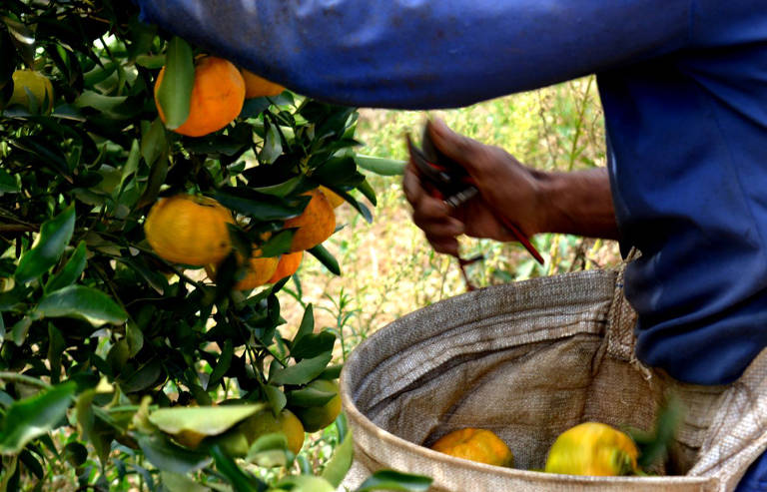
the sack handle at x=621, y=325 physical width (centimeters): 2.7
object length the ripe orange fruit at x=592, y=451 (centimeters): 7.5
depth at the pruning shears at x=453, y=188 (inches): 51.4
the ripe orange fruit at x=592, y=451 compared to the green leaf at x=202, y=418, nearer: green leaf
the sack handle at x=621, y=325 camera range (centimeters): 141.4
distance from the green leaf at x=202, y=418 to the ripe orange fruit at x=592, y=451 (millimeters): 412
